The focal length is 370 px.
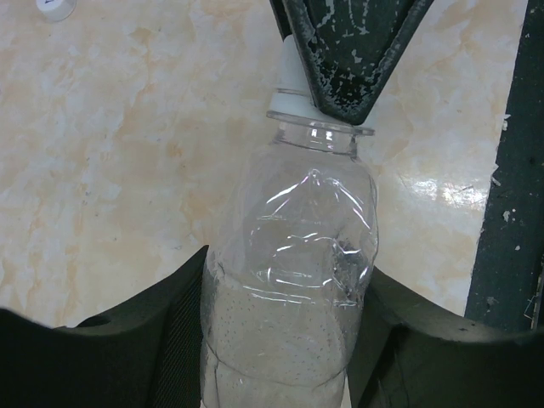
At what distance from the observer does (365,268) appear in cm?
9.6

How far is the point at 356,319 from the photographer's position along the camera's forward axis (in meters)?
0.097

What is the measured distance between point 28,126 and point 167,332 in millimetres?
306

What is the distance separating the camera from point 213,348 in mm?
98

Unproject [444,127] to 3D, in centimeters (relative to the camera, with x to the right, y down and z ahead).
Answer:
(10.8, -4.8, 22.6)

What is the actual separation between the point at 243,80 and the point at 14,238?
21.1cm

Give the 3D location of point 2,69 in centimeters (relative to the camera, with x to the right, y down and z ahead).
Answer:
(-24.4, -12.2, 33.3)

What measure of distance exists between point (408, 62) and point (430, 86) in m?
0.023

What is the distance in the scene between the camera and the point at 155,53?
295 mm

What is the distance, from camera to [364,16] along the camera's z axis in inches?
3.17

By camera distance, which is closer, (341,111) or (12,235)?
(341,111)

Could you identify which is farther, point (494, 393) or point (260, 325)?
point (260, 325)

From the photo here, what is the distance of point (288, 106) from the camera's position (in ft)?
0.319

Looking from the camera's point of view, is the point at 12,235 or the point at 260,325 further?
the point at 12,235

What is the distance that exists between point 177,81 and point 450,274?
233 mm

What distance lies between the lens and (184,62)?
0.939ft

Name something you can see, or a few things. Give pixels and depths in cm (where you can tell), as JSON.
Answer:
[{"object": "loose white cap", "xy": [54, 8]}, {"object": "table", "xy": [40, 170], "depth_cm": 29.2}, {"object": "clear bottle", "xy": [294, 213]}]

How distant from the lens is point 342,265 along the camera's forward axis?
0.303 feet
